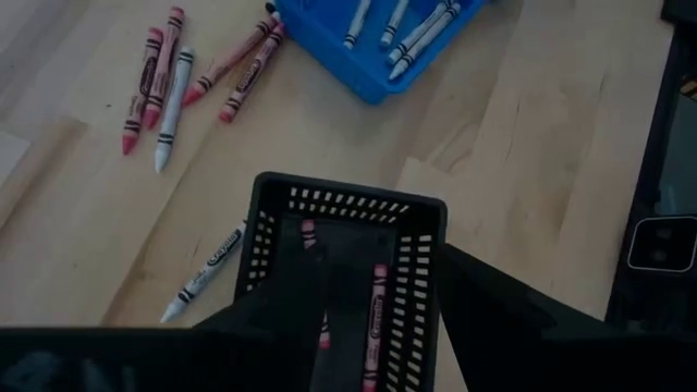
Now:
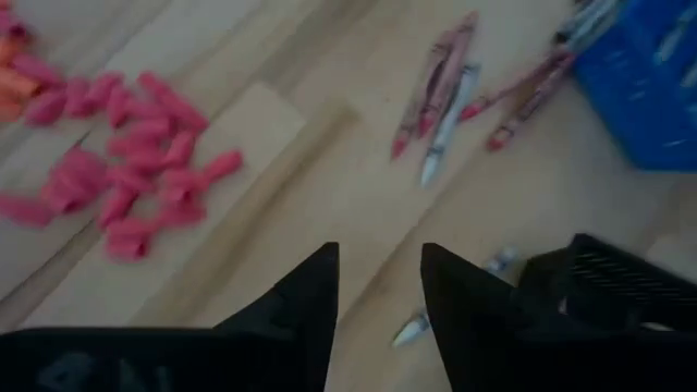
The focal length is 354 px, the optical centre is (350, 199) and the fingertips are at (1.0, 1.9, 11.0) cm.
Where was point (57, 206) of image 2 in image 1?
out of view
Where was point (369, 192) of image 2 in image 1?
[108, 191]
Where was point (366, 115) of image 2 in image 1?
[91, 124]
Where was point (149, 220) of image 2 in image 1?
out of view
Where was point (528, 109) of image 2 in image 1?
[247, 79]
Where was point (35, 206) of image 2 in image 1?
out of view
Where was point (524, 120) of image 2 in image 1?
[244, 89]
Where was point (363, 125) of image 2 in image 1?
[90, 132]
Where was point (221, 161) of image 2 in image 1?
out of view
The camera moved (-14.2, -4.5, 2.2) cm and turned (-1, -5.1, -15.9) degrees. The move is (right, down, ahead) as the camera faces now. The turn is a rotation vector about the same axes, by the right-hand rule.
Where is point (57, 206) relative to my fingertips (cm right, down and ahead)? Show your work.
Same point in image 1: out of view, so can't triangulate
Estimated depth ≈ 19.1 cm
Right of the camera ≈ -16.1 cm
Down from the camera ≈ 0.4 cm
Offset = (right, down, depth) − fingertips = (-16.1, 0.4, 19.1) − (1.0, 1.9, 11.0) = (-17.1, -1.5, 8.1) cm
If I closed now, would that point be between the fingertips? no
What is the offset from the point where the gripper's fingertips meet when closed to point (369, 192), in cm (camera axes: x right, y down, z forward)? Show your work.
Same point in image 1: (108, 191)
Lens distortion: small
With the camera's turn undone = (108, 191) rotated by (1, 5.1, 15.9) degrees = (162, 127)
Parallax in x = 162 − 369 = -207 px
Pixels from centre = 162 − 350 = -188 px
Depth = (focal length × move right − pixels from centre × move ahead) ÷ parallax = (354 × (-14.2) − (-188) × 2.2) ÷ (-207) = (-5026.8 − (-413.6)) ÷ (-207) = -4613.2 ÷ (-207) = 22.3 cm
Right of the camera = (x − centre x) × depth ÷ focal length = (369 − 350) × 22.3 ÷ 354 = 1.2 cm
Down from the camera = (y − centre y) × depth ÷ focal length = (192 − 199) × 22.3 ÷ 354 = -0.4 cm
Offset = (right, down, depth) − fingertips = (1.2, -0.4, 22.3) − (1.0, 1.9, 11.0) = (0.2, -2.3, 11.3) cm
If I closed now, would that point be between the fingertips? no
